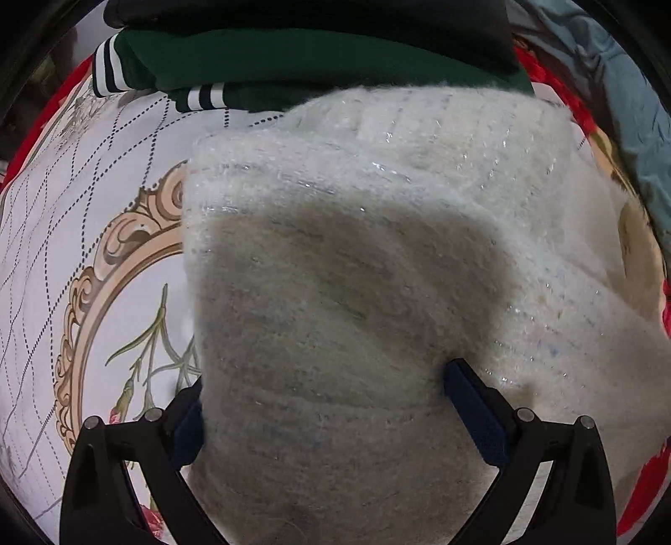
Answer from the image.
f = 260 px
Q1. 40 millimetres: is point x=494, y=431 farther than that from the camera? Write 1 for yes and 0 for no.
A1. 1

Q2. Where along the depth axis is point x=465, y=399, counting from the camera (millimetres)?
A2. 79 millimetres.

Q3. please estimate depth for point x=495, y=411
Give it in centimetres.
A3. I'd say 6.3 centimetres.

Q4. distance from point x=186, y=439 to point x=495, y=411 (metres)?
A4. That's roughly 0.099 metres.

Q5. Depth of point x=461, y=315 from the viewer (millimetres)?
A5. The camera is 98 millimetres from point x=461, y=315.

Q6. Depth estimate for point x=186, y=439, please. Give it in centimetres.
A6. Approximately 5.9 centimetres.

